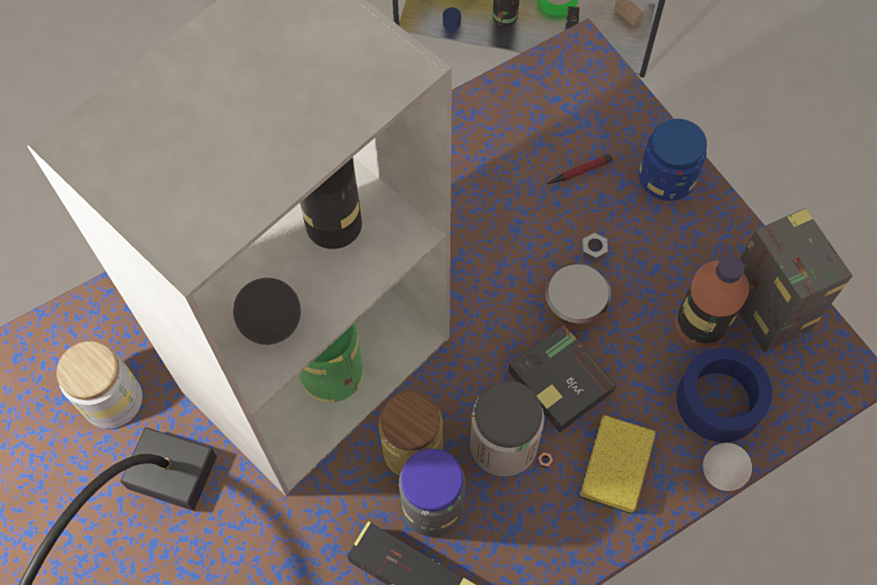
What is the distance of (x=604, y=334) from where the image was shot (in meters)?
1.444

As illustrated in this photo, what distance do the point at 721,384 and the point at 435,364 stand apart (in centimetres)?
36.4

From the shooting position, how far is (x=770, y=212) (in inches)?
98.02

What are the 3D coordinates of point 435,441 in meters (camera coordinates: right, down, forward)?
(-0.004, 0.170, 1.275)

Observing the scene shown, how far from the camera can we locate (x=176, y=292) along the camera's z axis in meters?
0.842

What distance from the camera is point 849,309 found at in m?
2.389

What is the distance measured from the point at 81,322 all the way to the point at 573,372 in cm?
64.0

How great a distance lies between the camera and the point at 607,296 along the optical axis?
1427 millimetres

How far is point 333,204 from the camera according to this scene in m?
1.086

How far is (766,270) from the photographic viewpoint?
133.4 centimetres

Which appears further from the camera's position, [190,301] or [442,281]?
[442,281]

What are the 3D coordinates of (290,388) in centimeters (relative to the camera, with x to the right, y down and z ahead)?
(-18.6, 12.2, 140.8)

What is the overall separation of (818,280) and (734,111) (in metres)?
1.396

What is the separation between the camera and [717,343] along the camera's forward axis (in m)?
1.434

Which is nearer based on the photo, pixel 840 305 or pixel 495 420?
pixel 495 420

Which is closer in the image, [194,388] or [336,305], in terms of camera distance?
[336,305]

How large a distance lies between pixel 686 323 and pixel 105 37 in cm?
183.6
